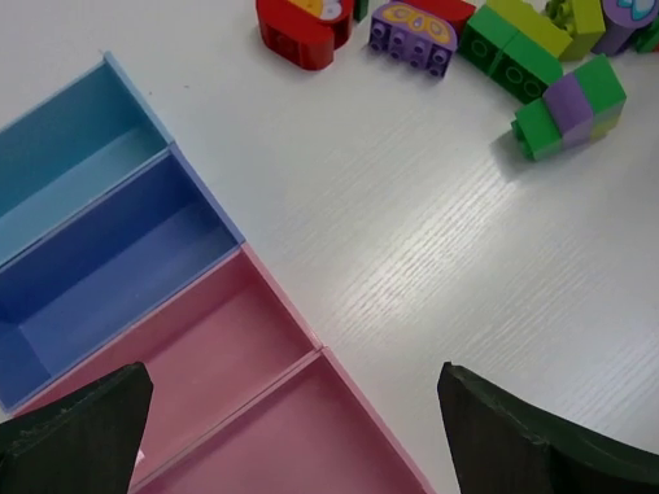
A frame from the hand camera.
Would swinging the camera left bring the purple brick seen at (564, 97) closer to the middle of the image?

no

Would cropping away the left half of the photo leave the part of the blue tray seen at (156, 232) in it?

no

